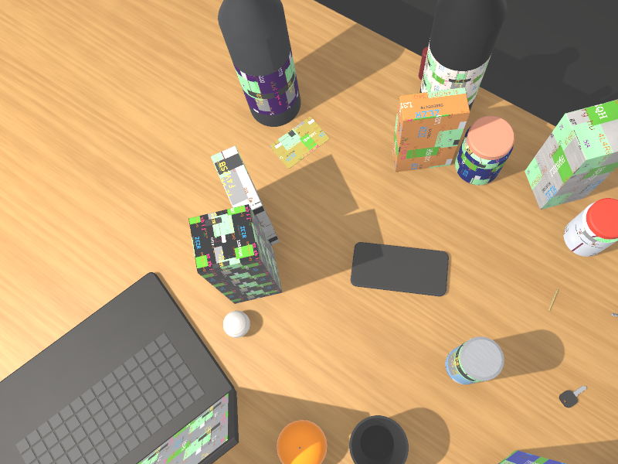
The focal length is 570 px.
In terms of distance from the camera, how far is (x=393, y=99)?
37.89 inches

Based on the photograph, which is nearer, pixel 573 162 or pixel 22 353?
pixel 573 162

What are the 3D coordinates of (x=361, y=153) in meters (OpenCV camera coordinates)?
(0.086, -0.128, 0.938)

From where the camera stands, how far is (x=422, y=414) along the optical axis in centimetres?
81.4

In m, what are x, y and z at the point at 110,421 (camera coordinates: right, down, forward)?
(-0.288, 0.275, 0.835)

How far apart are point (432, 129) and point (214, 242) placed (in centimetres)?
33.9

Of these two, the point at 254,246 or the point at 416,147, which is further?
the point at 416,147

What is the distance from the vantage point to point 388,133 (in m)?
0.94

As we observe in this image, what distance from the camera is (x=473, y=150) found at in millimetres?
814

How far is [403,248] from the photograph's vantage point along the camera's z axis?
87.8 cm

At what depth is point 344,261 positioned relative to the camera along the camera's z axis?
0.89 meters

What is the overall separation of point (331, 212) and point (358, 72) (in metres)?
0.26

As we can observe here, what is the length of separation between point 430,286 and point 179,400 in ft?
1.33

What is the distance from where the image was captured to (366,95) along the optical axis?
969mm

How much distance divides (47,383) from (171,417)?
199 mm

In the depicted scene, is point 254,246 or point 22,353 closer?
point 254,246

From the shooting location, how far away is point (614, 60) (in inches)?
65.95
